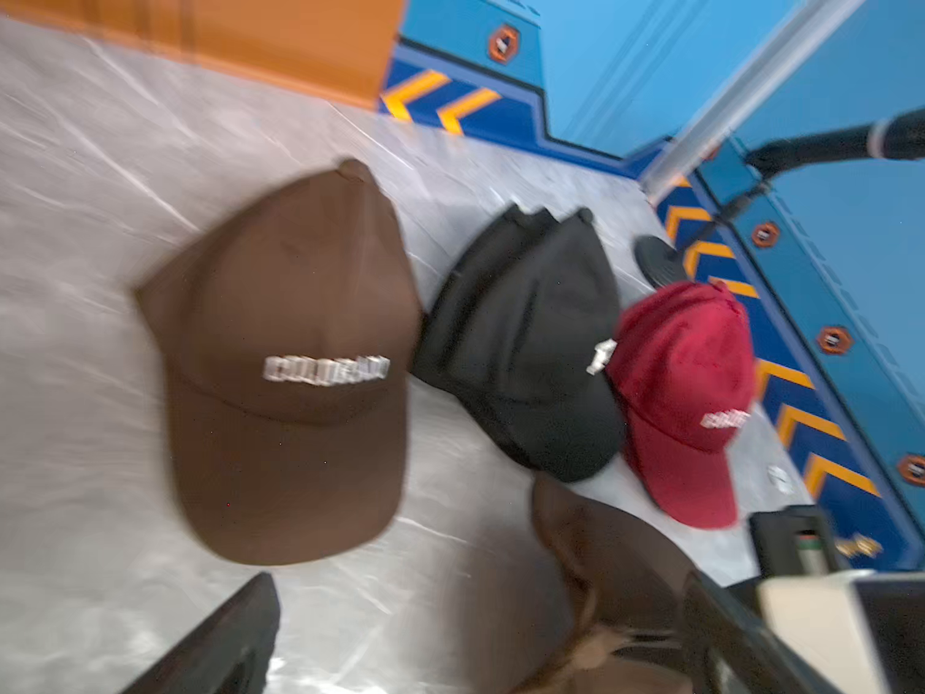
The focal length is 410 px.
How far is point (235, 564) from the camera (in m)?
0.258
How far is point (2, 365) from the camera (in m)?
0.246
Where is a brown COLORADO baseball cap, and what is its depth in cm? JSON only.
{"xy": [281, 312], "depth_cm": 24.0}
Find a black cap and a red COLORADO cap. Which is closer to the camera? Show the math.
Black cap: at (522, 358), depth: about 34.9 cm
Red COLORADO cap: at (681, 363), depth: about 41.9 cm
Depths: 34.9 < 41.9
Answer: black cap
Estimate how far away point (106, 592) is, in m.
0.226
